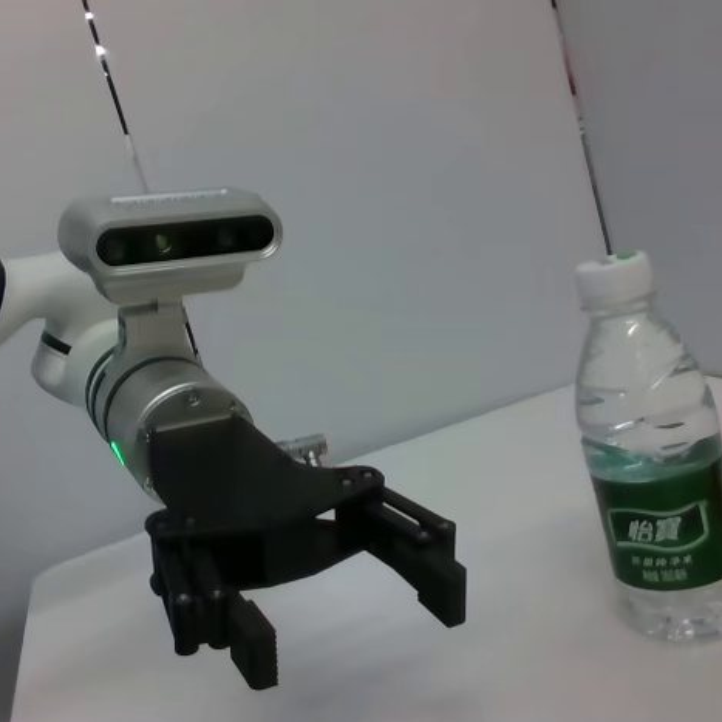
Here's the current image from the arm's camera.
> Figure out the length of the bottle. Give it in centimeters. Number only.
18.0
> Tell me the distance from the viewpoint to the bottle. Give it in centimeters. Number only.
42.0
